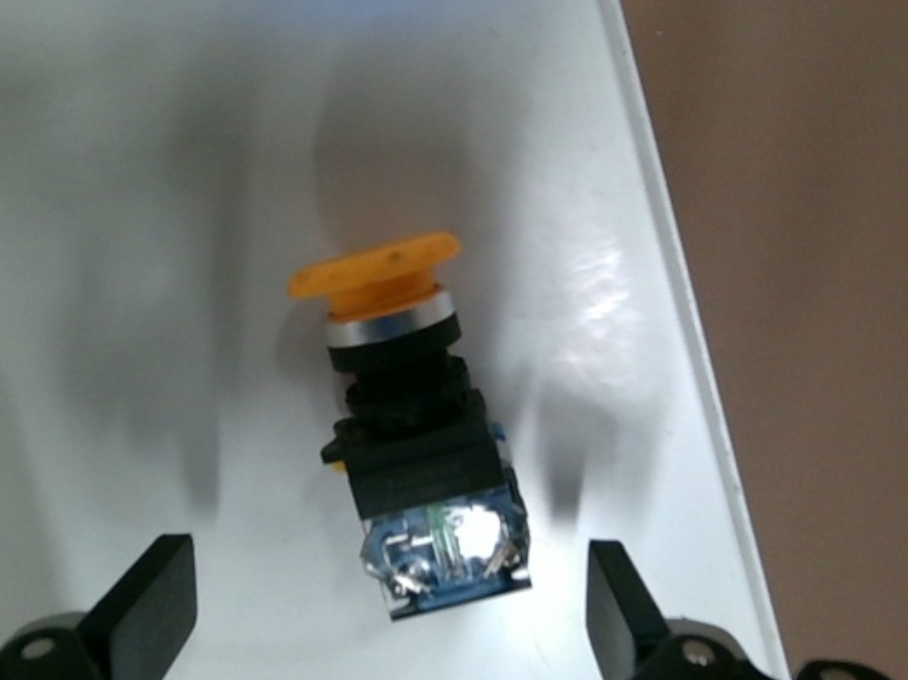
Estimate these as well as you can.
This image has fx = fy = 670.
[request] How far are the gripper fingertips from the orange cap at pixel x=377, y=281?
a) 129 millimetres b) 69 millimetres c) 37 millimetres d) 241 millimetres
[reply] b
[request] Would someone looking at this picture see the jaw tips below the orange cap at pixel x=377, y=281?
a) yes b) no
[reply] a
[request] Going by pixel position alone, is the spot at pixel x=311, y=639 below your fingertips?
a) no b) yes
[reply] b
